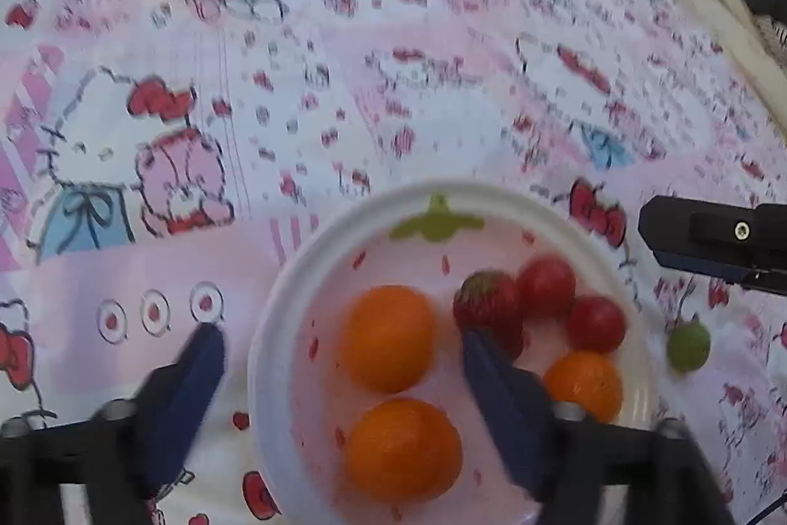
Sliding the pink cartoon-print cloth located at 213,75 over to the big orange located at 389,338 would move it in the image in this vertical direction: down.
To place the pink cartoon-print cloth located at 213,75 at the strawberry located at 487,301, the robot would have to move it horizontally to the right in the image.
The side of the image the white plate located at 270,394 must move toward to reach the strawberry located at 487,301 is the right.
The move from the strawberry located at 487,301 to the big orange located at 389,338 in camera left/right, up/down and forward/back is 4.5 centimetres left, 1.0 centimetres down and 1.4 centimetres back.
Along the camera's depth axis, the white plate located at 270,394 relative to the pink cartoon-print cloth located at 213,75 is closer.
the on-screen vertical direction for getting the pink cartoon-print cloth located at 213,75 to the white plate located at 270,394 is down
